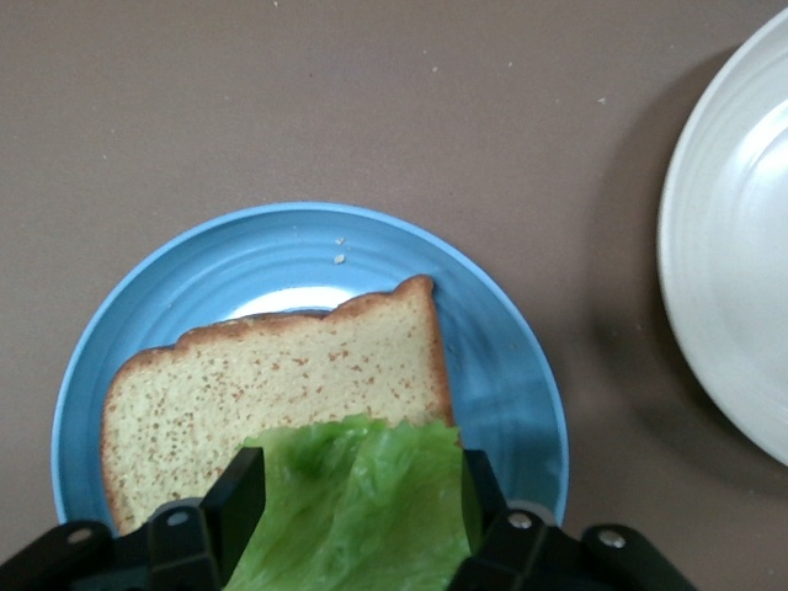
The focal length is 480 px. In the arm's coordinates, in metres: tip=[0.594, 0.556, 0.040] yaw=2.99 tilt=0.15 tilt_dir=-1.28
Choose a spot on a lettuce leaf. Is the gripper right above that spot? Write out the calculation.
Lettuce leaf: pixel (362, 514)
Where the gripper would land: (367, 465)
Error right in the picture: about -0.001 m
Error up in the picture: about -0.015 m
Picture right, in the arm's axes = (cos(yaw), sin(yaw)) = (cos(2.99), sin(2.99)) = (-0.989, 0.151)
Picture up, in the arm's axes = (-sin(yaw), cos(yaw)) = (-0.151, -0.989)
Move = error right * picture right + error up * picture up = -0.001 * (-0.989, 0.151) + (-0.015) * (-0.151, -0.989) = (0.003, 0.015) m
New position = tip + move = (0.594, 0.556) + (0.003, 0.015) = (0.597, 0.571) m
Distance to move = sqrt(0.003^2 + 0.015^2) = 0.015 m
Lined up (within 0.02 m)? 0.015 < 0.02, so yes
